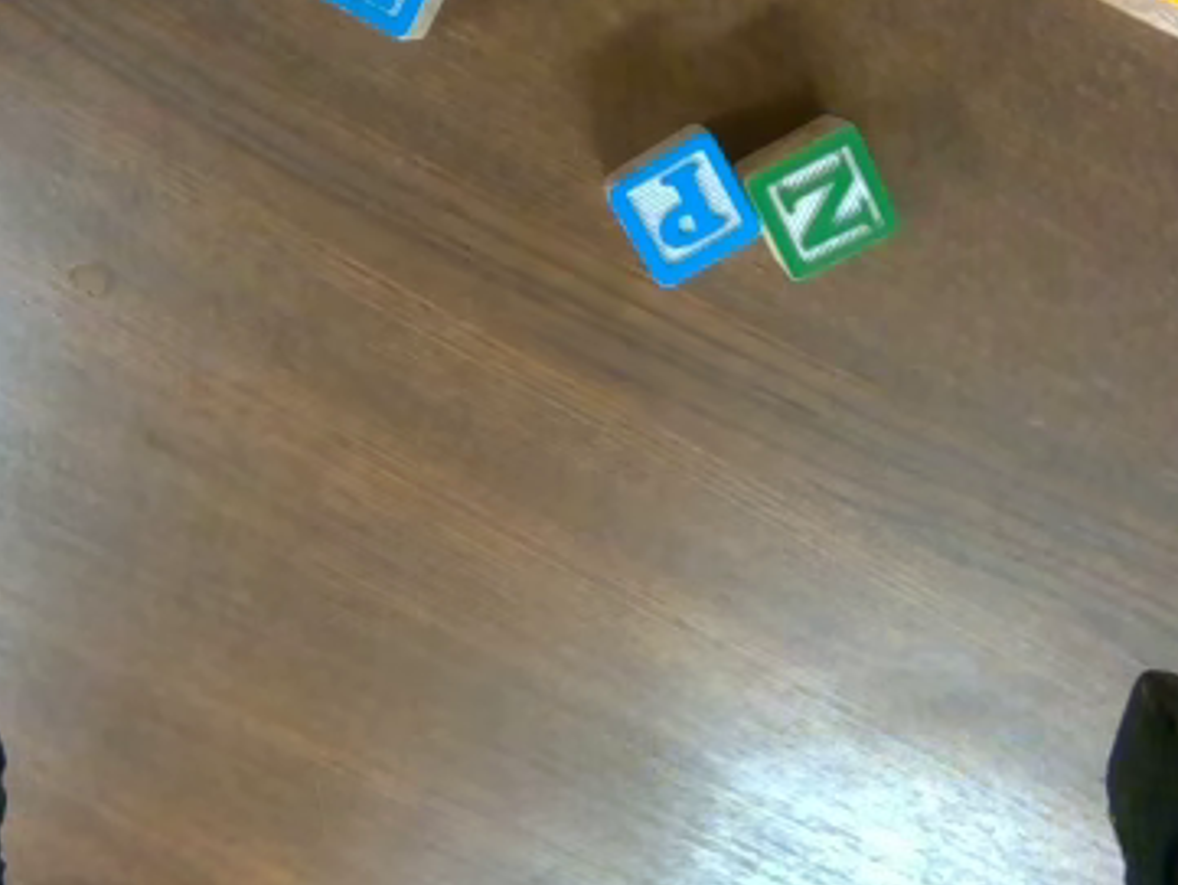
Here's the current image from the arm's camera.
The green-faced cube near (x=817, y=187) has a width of 3.0 centimeters.
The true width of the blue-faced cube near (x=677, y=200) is 3.0 centimeters.
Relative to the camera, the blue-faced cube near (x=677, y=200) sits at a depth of 26.8 centimeters.
